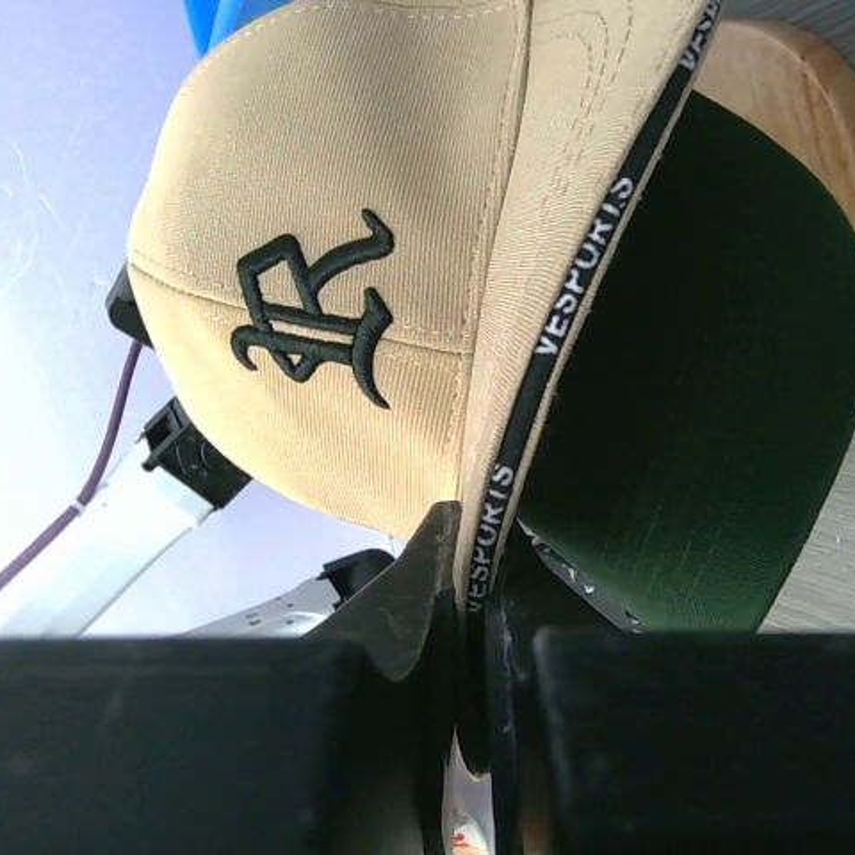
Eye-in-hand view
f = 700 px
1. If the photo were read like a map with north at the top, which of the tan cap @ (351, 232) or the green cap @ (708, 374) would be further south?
the green cap
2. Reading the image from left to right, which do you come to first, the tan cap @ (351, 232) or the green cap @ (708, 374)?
the tan cap
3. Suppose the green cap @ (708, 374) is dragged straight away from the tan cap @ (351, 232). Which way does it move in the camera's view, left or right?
right
